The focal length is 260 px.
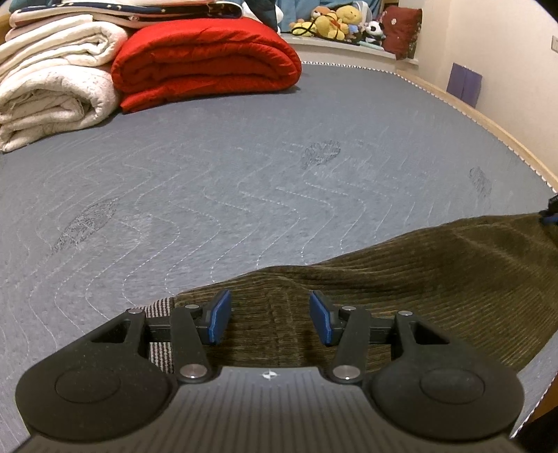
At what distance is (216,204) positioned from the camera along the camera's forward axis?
1.177 ft

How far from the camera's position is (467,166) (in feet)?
1.650

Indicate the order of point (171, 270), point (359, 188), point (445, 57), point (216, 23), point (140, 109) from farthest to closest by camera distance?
point (445, 57), point (140, 109), point (216, 23), point (359, 188), point (171, 270)

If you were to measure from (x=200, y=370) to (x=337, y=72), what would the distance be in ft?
4.304

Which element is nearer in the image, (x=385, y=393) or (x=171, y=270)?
(x=385, y=393)

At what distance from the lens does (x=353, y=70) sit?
3.685 ft

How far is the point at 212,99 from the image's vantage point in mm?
694

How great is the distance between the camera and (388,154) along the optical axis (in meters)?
0.491

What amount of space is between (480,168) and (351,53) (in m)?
1.044

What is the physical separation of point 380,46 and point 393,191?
1.389 meters

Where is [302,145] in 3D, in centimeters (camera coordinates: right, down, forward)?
(6.2, -17.3, 49.3)

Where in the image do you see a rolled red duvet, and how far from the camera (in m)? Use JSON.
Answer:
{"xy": [206, 59], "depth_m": 0.601}

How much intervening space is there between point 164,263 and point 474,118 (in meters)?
1.297

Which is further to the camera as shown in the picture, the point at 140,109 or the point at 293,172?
the point at 140,109

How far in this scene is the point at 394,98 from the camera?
0.835 metres

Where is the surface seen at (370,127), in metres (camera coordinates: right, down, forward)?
(0.252, -0.268, 0.589)

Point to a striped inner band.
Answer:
[160,309]

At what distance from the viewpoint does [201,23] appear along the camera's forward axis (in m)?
0.538

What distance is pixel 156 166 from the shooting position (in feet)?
1.407

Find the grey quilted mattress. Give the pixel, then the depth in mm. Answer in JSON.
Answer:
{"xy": [243, 181], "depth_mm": 399}
